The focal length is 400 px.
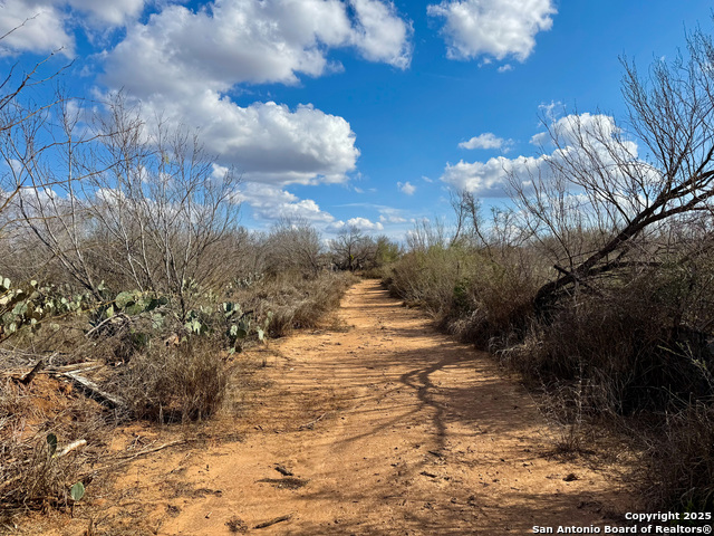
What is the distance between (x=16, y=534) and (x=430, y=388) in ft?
14.2

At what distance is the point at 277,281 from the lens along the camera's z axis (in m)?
16.1

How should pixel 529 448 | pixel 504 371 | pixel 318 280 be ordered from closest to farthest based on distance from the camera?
pixel 529 448
pixel 504 371
pixel 318 280

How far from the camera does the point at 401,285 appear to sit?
17969 mm

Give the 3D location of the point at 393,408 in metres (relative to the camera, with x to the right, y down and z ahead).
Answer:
(0.43, 1.66, 4.75)

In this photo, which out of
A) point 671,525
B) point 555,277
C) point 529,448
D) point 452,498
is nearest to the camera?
point 671,525

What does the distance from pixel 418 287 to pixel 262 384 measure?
9.61 m

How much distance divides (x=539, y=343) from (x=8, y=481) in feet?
19.3

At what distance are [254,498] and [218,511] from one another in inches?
11.1

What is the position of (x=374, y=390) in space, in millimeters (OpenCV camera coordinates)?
(237, 1674, 5488)

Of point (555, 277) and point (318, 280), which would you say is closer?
point (555, 277)

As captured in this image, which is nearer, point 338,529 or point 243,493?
point 338,529

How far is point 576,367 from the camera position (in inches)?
186

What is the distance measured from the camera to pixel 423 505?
281 cm

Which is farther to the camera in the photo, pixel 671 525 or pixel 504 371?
pixel 504 371

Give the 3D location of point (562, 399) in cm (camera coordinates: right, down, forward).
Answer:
(226, 144, 440)

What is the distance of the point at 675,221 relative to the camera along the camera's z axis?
486cm

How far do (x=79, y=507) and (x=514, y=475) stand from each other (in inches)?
124

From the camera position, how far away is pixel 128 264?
7121 millimetres

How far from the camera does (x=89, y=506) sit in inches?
109

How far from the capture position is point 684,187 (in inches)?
192

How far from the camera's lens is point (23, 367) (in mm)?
3881

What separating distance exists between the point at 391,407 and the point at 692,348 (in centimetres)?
315
